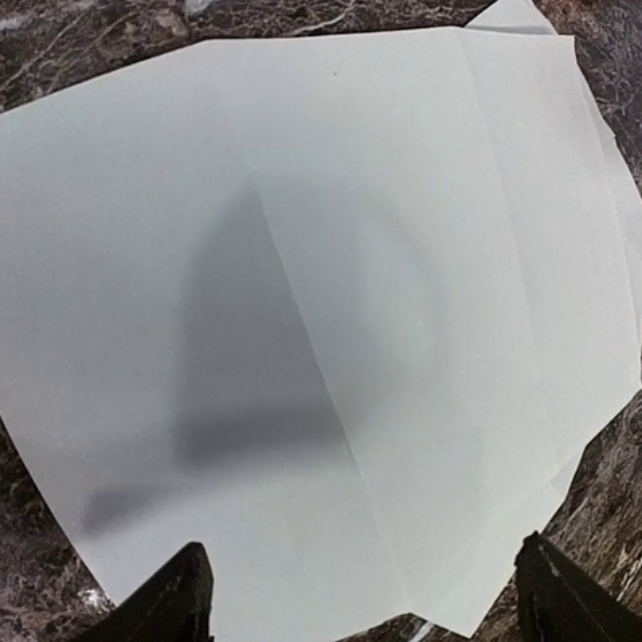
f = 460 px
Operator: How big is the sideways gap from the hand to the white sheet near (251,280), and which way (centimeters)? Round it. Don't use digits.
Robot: three centimetres to the left
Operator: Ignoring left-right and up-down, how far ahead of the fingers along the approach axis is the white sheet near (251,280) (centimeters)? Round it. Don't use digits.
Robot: five centimetres
